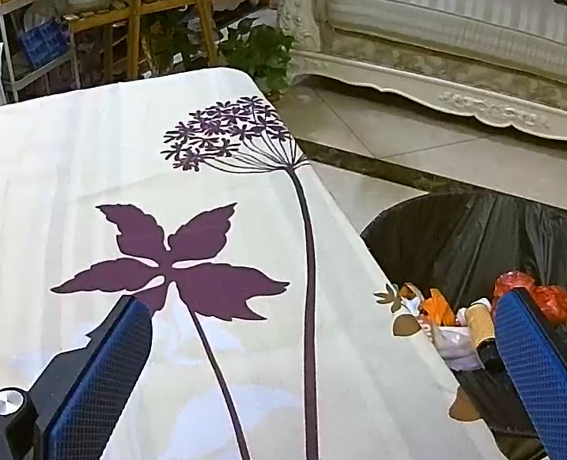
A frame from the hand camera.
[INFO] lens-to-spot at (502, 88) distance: 1.43 meters
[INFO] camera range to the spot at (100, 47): 1.44 meters
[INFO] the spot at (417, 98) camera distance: 1.58 meters
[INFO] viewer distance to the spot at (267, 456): 0.20 meters
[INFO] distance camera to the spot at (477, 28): 1.32 meters
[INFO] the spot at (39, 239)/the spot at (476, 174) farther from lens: The spot at (476, 174)
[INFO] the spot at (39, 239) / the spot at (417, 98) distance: 1.50 meters
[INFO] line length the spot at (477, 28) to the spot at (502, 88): 0.23 meters
